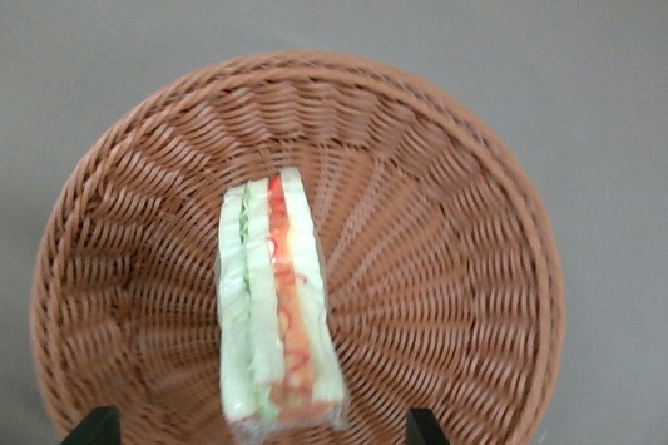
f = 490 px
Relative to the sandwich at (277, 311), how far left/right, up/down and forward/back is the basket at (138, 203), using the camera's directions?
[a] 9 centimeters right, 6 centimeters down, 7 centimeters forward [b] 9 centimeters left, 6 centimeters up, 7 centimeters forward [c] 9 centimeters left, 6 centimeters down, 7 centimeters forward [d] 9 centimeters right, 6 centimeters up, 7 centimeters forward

b

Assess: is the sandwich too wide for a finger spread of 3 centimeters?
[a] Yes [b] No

a

